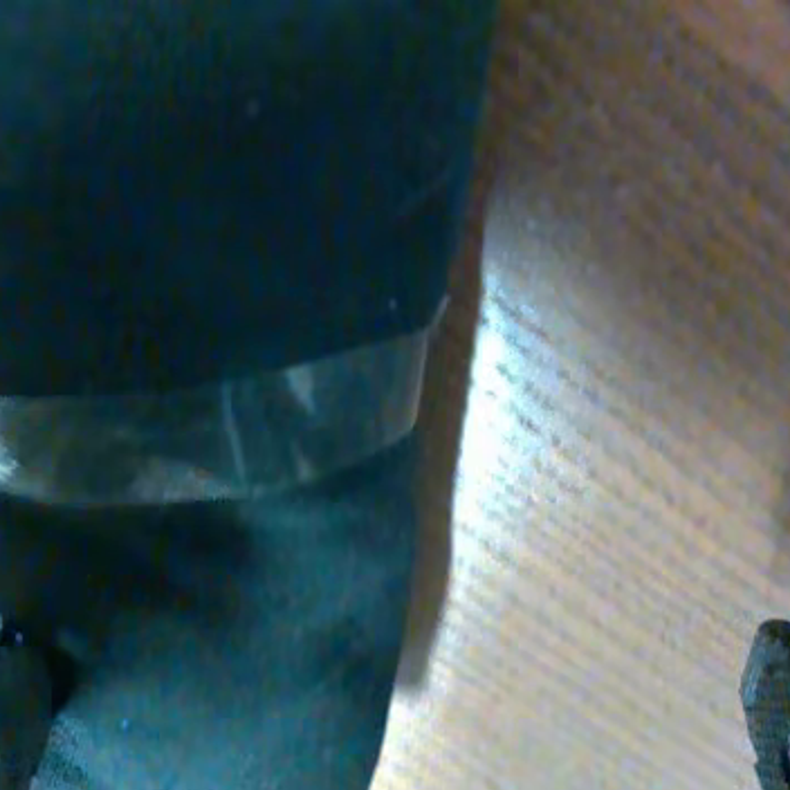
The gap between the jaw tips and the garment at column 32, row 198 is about 0.069 m.
